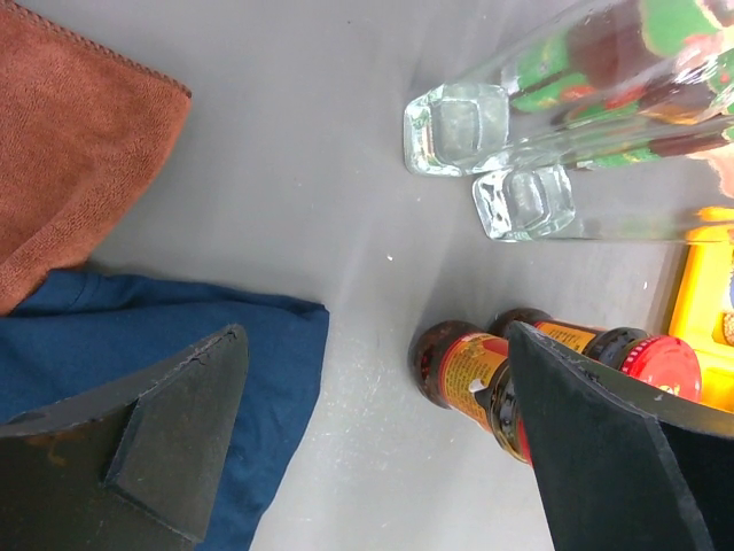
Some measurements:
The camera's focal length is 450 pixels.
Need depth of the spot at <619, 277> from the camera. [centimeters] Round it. 42 cm.
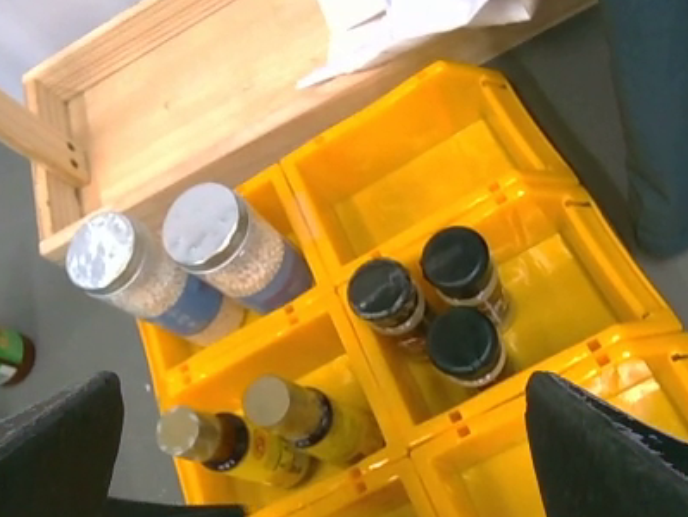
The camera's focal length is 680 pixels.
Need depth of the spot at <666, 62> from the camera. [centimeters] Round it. 33 cm.
